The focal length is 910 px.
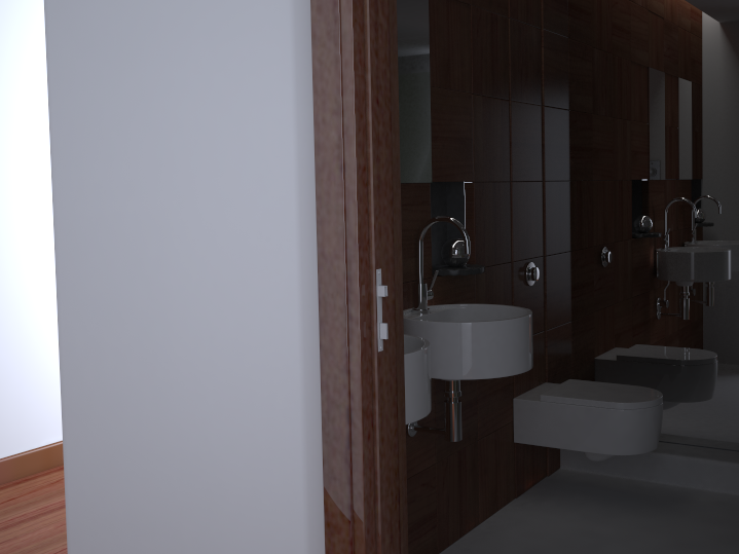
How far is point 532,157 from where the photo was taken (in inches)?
146

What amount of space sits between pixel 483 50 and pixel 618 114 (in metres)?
0.89

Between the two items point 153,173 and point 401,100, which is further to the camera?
point 401,100

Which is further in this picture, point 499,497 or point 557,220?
point 557,220

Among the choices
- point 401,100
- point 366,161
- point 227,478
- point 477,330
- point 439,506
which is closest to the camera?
point 366,161

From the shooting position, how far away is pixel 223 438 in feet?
5.72

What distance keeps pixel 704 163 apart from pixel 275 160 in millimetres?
2629

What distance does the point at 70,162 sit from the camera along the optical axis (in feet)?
6.28

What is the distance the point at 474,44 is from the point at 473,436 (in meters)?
1.43

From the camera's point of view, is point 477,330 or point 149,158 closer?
point 149,158

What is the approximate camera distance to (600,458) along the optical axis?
3.57m

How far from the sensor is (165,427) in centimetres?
183

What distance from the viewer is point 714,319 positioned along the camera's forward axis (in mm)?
3754

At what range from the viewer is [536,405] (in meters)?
3.56

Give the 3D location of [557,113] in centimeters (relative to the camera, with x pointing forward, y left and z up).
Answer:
(390, -82, 71)

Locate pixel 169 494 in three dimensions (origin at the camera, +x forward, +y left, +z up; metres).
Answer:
(1.84, 0.39, -0.43)

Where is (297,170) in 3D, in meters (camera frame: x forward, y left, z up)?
(1.59, 0.12, 0.19)

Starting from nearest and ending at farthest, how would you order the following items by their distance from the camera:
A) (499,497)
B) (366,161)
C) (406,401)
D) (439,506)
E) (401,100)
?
(366,161), (406,401), (401,100), (439,506), (499,497)

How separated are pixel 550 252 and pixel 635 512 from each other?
111 centimetres

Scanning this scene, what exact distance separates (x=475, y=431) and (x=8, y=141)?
239cm

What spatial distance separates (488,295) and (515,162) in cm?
56

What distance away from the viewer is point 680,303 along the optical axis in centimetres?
383

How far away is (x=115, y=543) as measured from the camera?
1.94m
